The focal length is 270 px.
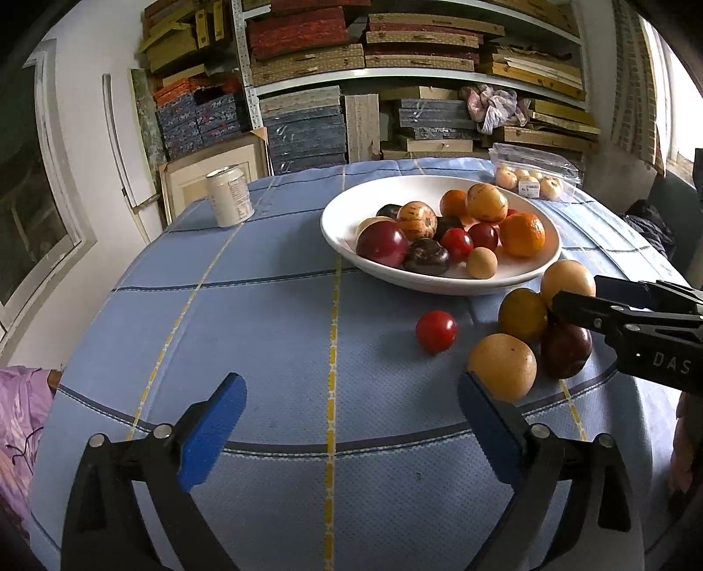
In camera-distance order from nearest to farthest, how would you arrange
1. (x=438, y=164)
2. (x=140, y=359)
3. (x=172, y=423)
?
(x=172, y=423)
(x=140, y=359)
(x=438, y=164)

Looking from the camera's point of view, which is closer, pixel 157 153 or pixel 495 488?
pixel 495 488

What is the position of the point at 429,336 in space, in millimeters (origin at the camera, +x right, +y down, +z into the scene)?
(48, 23, 164)

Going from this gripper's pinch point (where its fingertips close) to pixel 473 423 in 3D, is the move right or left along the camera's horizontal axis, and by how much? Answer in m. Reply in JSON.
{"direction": "right", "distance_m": 0.048}

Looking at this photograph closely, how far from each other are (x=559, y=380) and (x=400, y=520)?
0.14 meters

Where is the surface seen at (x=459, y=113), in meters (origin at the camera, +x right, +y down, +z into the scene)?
(0.526, -0.915, 1.029)

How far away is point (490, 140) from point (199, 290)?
1451 millimetres

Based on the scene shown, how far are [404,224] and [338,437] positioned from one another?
0.17m

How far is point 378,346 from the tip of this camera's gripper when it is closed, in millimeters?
58

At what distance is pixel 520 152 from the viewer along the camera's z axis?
38.5 cm

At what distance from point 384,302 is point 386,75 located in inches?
49.18

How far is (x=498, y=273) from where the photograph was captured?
21.8 centimetres

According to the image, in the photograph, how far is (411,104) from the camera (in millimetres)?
1021

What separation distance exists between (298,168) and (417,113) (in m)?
0.66

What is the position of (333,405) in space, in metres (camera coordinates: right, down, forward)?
(-0.012, 0.064, 0.155)

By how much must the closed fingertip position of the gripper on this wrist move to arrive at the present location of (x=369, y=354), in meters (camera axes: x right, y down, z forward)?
(0.011, 0.003, 0.050)

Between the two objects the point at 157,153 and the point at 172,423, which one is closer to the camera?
the point at 172,423

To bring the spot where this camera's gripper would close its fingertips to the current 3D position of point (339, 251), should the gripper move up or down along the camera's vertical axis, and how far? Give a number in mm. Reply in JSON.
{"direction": "up", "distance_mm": 74}

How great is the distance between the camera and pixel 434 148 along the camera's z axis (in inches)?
44.76

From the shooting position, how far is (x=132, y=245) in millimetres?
1010

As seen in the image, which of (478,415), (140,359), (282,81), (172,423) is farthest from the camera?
(282,81)

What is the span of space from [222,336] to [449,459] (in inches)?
7.50

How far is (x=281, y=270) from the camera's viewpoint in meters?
0.27

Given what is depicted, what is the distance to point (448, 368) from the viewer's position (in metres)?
0.16

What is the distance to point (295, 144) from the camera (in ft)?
3.80

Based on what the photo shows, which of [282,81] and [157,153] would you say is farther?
[157,153]

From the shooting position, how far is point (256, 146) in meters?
1.06
